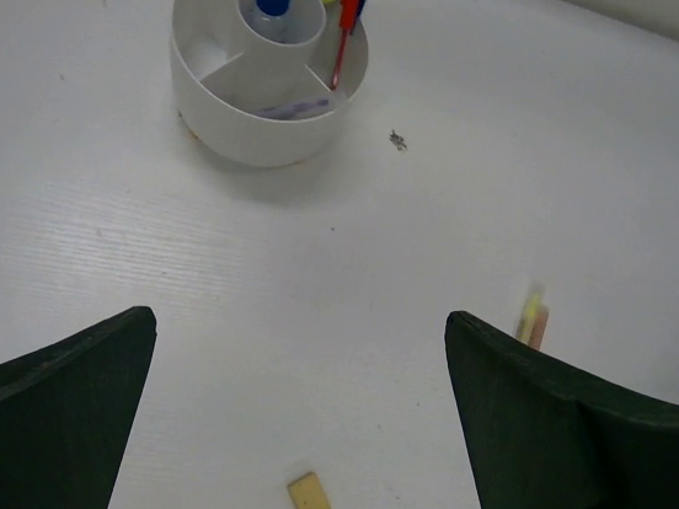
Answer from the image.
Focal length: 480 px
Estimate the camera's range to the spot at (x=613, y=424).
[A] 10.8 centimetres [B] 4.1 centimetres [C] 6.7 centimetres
[C] 6.7 centimetres
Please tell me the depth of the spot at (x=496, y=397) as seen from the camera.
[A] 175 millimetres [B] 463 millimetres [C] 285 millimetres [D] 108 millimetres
[D] 108 millimetres
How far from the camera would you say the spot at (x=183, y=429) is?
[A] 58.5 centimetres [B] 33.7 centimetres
[B] 33.7 centimetres
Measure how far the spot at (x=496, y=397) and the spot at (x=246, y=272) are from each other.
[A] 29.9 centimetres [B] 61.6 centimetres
[A] 29.9 centimetres
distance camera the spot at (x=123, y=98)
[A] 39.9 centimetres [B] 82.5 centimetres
[A] 39.9 centimetres
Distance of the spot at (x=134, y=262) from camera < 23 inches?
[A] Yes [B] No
[A] Yes
